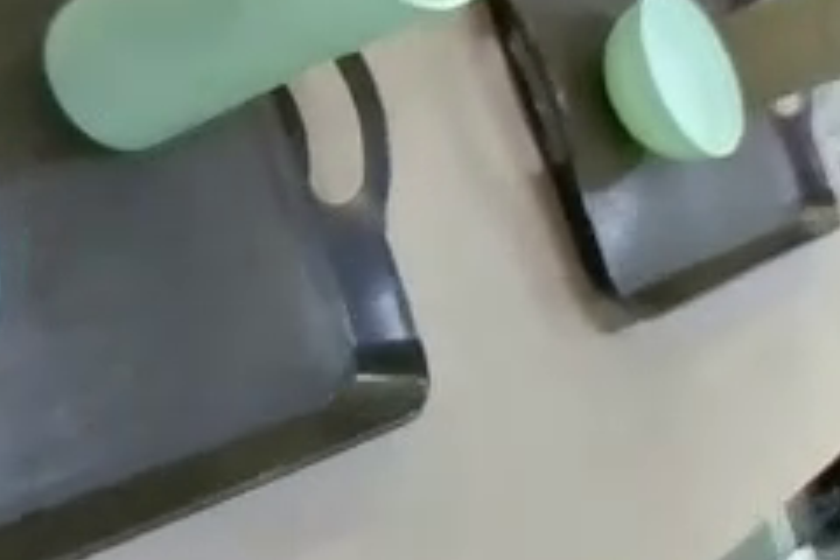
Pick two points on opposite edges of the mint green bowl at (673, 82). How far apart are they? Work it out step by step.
True span ≈ 10.9 cm
Opposite edges: (634, 4), (709, 155)
Span in pixels = sqrt((709 - 634)^2 + (155 - 4)^2) = 169 px
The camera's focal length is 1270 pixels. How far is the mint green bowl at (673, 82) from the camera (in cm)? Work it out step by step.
Distance from the camera = focal length * true span / span in pixels = 1270 * 10.9 / 169 = 81.9 cm
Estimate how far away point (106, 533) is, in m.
0.464
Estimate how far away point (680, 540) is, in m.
0.818
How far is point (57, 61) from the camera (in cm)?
49.5
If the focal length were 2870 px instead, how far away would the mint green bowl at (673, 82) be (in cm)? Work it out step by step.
Distance from the camera = focal length * true span / span in pixels = 2870 * 10.9 / 169 = 185.1 cm
